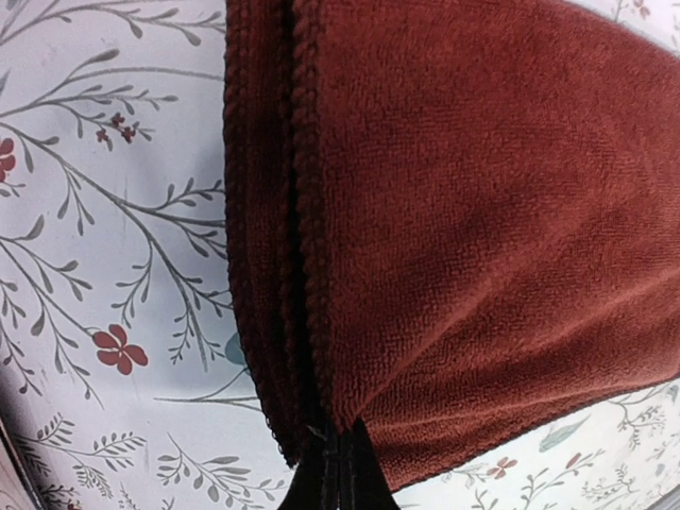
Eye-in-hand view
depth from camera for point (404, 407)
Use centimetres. Roughly 10.3 cm
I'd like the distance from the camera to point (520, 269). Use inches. Roughly 4.0 in
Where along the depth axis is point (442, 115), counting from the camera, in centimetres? Roughly 9.2 cm
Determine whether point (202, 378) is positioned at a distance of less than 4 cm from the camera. No
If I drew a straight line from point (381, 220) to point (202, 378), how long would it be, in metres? Roughly 0.074 m
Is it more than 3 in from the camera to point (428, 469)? Yes
